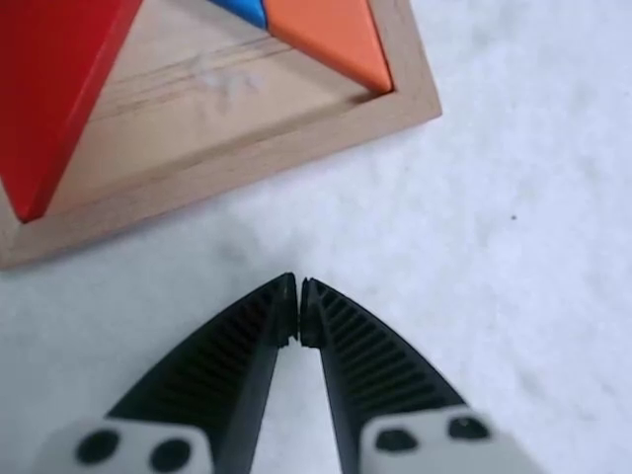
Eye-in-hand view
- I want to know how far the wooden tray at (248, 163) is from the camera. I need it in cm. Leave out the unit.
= 13.4
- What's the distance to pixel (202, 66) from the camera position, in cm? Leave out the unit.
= 14.0
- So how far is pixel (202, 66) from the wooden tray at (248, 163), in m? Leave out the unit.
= 0.035
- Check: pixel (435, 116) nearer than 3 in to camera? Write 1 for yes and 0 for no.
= 0
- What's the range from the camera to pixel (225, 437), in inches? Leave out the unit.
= 3.1
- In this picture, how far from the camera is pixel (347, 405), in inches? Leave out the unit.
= 3.4
